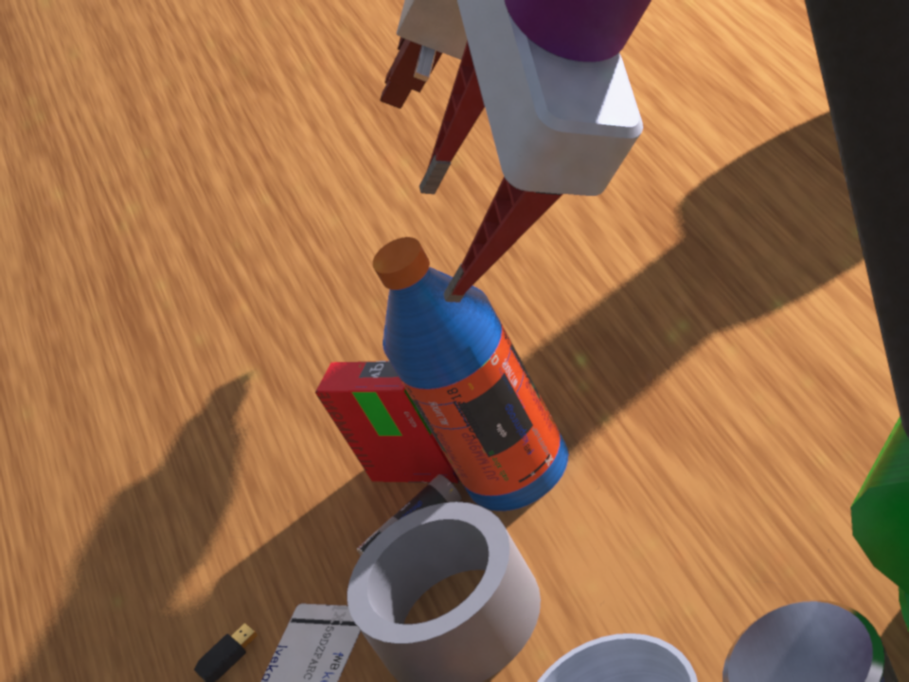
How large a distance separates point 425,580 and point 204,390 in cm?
31.4

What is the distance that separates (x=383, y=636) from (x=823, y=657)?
11.44 inches

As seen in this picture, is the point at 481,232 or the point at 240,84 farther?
the point at 240,84

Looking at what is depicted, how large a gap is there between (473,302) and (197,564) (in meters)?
0.291

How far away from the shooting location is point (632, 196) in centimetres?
129.0

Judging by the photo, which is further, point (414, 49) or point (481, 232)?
point (414, 49)

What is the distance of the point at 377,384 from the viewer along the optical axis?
3.637 ft

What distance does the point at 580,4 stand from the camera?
2.565ft

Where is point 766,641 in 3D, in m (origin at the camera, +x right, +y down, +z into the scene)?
(0.142, 0.137, 0.822)

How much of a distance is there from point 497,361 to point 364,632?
0.568ft

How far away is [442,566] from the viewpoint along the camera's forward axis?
1086 mm

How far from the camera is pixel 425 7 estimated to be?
1119 millimetres

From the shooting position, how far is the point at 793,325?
112.8 centimetres

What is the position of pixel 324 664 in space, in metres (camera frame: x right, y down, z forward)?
(-0.078, 0.193, 1.080)

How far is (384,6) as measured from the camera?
5.397 ft

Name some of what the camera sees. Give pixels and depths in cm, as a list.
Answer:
- plug (224, 654): 110.8 cm

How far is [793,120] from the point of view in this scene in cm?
127.8

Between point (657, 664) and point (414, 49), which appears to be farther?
point (414, 49)
